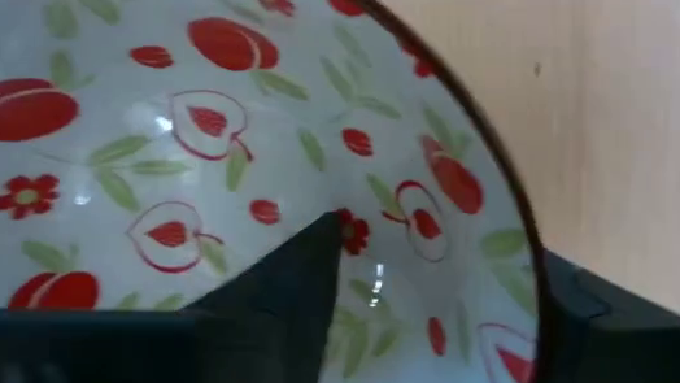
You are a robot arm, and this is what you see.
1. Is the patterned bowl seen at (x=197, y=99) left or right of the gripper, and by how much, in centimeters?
Left 5.6 cm.
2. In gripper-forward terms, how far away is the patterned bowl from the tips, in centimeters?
1.8 cm.
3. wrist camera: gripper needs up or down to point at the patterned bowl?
Up.
